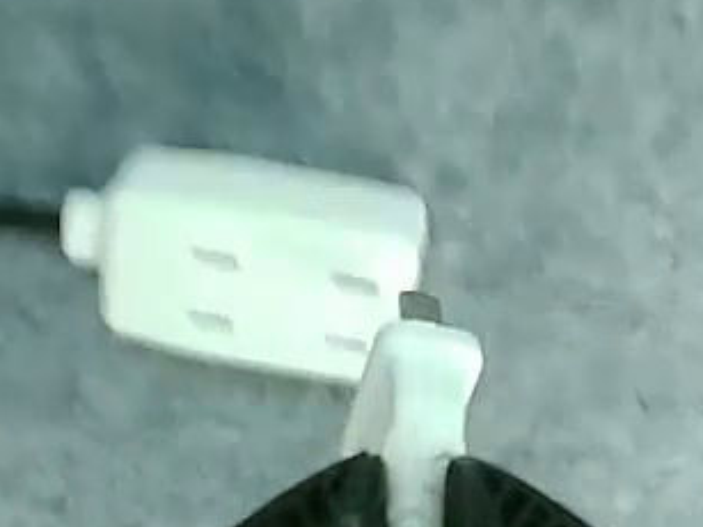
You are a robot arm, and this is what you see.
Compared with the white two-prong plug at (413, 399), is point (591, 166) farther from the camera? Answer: Yep
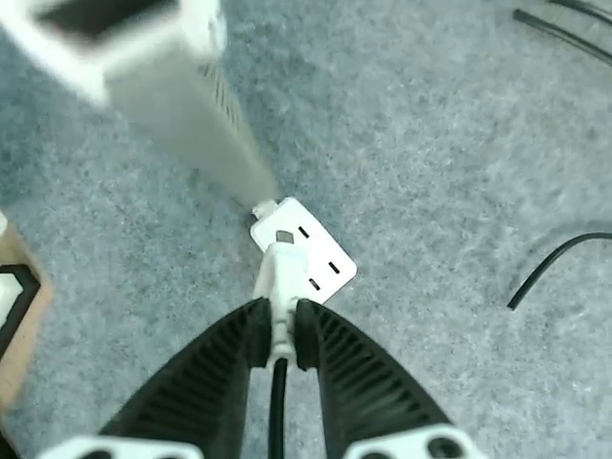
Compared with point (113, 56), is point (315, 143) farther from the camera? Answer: Yep
